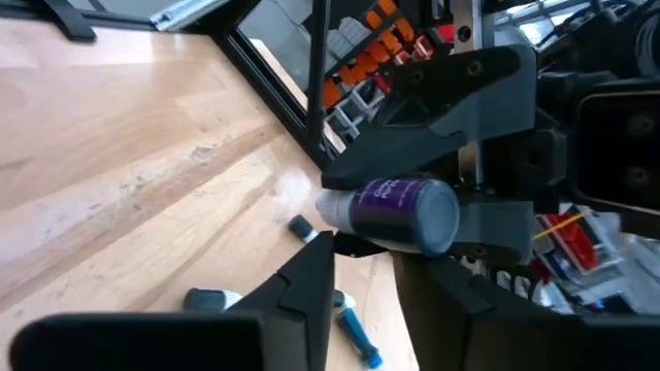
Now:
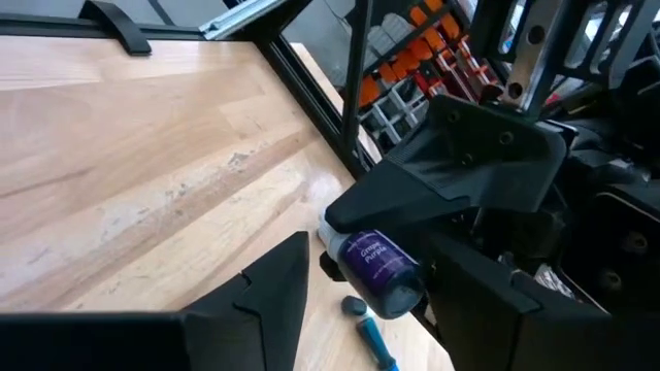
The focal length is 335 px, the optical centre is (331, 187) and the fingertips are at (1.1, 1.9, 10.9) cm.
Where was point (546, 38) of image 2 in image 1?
out of view
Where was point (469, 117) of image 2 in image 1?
[432, 71]
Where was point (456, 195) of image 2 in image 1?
[449, 131]
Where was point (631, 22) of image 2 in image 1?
out of view
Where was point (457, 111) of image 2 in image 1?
[420, 71]
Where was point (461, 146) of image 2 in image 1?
[434, 101]
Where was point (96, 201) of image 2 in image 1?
[36, 196]
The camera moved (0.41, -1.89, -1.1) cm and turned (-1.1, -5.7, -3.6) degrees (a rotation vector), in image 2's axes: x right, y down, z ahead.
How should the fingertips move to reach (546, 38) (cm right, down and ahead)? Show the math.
Match in image 1: out of view, so can't triangulate
Depth by eye: about 11.8 cm
Right of the camera = (x - centre x) * depth / focal length = (546 - 331) * 11.8 / 335 = 7.6 cm
Down from the camera = (y - centre y) * depth / focal length = (38 - 187) * 11.8 / 335 = -5.2 cm
From the fingertips = (right, down, depth) - fingertips = (7.6, -5.2, 11.8) - (1.1, 1.9, 10.9) = (6.5, -7.1, 0.9) cm
Between the fingers? no
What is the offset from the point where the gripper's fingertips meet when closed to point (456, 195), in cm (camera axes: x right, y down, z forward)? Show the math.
Match in image 1: (449, 131)
Lens distortion: small
Corrected for the turn = (449, 131) rotated by (1.1, 5.7, 3.6) degrees = (492, 131)
Disparity in y = 131 - 195 = -64 px
Pixels from centre = 131 - 187 = -56 px
Depth = (focal length * move down - pixels from centre * move ahead) / disparity = (335 * (-1.89) - (-56) * (-1.1)) / (-64) = (-633.15 - 61.6) / (-64) = -694.75 / (-64) = 10.9 cm
Right of the camera = (x - centre x) * depth / focal length = (456 - 331) * 10.9 / 335 = 4.1 cm
Down from the camera = (y - centre y) * depth / focal length = (195 - 187) * 10.9 / 335 = 0.3 cm
From the fingertips = (right, down, depth) - fingertips = (4.1, 0.3, 10.9) - (1.1, 1.9, 10.9) = (3.0, -1.6, 0.0) cm
Between the fingers? maybe
